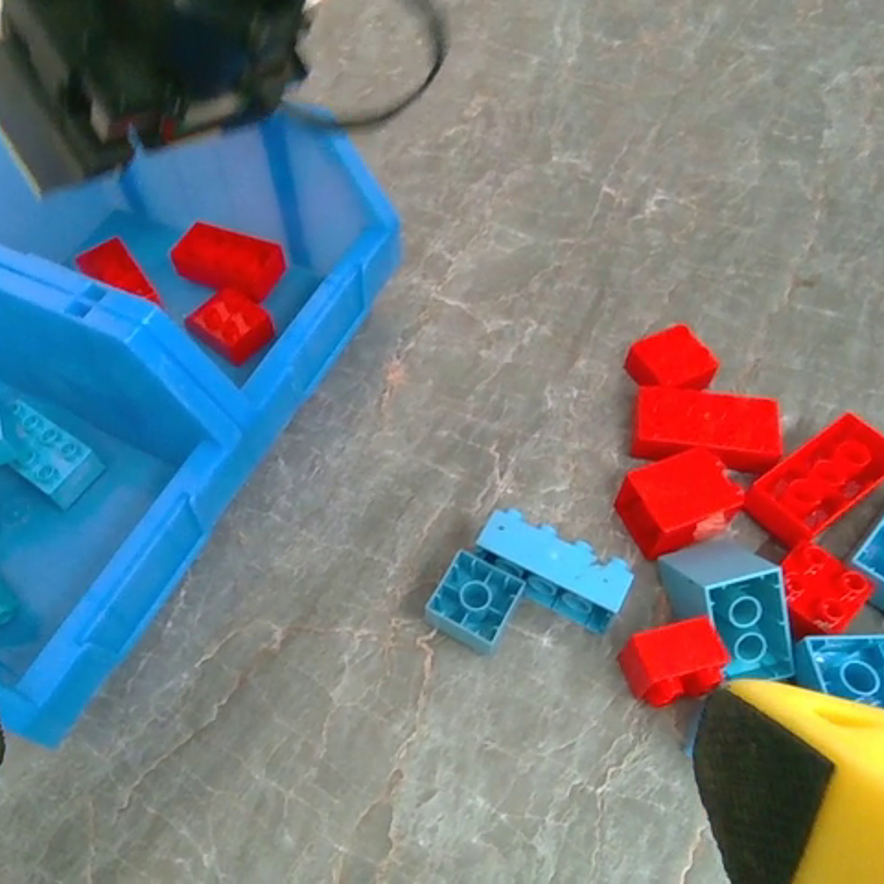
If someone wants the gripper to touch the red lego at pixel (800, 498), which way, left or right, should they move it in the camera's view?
right
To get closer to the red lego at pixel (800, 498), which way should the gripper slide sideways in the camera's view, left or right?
right
